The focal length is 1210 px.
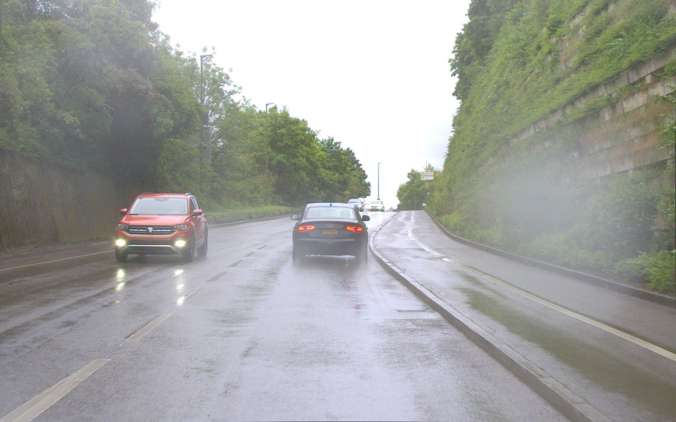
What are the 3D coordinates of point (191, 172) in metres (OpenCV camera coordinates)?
(-6.32, -1.48, 52.70)

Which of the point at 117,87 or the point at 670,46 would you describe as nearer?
the point at 670,46

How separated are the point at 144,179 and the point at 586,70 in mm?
18734

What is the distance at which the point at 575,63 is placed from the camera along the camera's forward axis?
32.6 metres

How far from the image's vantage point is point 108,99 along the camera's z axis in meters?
34.9

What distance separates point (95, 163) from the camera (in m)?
37.2

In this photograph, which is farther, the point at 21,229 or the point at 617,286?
the point at 21,229

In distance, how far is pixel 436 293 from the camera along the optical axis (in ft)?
59.9

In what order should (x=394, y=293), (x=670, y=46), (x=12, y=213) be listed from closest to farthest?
(x=394, y=293) → (x=670, y=46) → (x=12, y=213)

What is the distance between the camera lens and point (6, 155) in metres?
29.2

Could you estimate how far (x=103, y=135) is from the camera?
36908 mm

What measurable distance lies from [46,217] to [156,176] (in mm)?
14180

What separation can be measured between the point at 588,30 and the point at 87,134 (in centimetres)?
1382

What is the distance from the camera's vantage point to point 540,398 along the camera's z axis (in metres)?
9.44

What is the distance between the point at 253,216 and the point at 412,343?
54442 millimetres

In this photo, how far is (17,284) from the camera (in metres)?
20.2

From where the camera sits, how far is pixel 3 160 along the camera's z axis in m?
29.1

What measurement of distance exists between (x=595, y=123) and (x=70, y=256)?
13.1 m

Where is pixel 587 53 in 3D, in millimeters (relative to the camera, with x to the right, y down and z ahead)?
(6333, -3836, 30380)

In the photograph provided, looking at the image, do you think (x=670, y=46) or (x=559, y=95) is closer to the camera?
(x=670, y=46)

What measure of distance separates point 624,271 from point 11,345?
399 inches

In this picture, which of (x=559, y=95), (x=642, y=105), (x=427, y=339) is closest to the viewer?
(x=427, y=339)

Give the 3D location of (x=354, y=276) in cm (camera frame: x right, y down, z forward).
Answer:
(41, 157, 2718)
